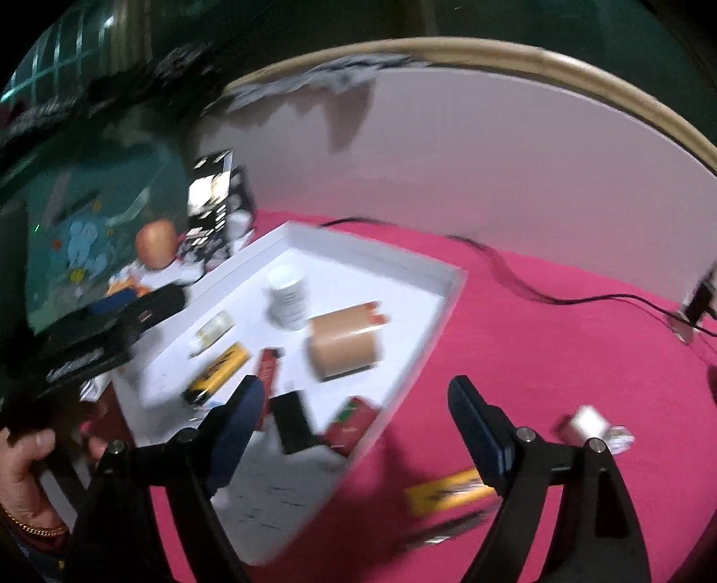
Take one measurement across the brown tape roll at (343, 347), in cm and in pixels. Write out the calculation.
Physical span ≈ 5.1 cm
Opposite edges: (340, 310), (357, 371)
Span in the image = √((357 - 340)² + (371 - 310)²) = 63 px
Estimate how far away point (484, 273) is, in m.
0.319
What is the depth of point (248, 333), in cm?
27.2
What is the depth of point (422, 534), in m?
0.128
